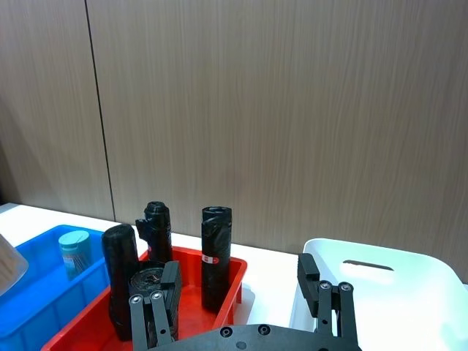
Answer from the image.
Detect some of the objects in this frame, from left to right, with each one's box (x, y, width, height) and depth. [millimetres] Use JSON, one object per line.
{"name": "blue plastic bin", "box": [0, 225, 109, 126], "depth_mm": 479}
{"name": "red plastic bin", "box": [42, 246, 205, 105], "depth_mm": 367}
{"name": "teal lidded container", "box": [58, 230, 34, 50], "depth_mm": 491}
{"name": "black plastic bag roll", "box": [102, 224, 37, 117], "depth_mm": 359}
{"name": "black plastic bag roll", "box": [129, 261, 49, 87], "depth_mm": 280}
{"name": "black plastic bag roll", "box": [135, 201, 37, 62], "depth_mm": 446}
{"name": "black plastic bag roll", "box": [202, 207, 30, 106], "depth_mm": 418}
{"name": "white plastic basket", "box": [290, 239, 178, 112], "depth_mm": 426}

